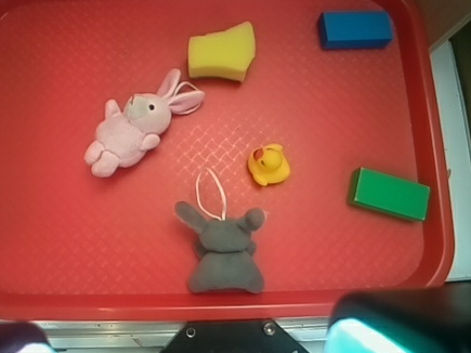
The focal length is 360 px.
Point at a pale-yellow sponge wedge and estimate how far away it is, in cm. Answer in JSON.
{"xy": [222, 52], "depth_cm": 28.1}
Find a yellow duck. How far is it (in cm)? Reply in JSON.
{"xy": [267, 165], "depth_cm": 27.7}
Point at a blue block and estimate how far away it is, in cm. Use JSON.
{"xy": [356, 30], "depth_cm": 30.0}
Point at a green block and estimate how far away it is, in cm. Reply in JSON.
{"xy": [389, 193], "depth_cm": 28.2}
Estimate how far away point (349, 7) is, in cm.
31.7
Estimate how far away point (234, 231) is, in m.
0.26
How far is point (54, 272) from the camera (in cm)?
29.3
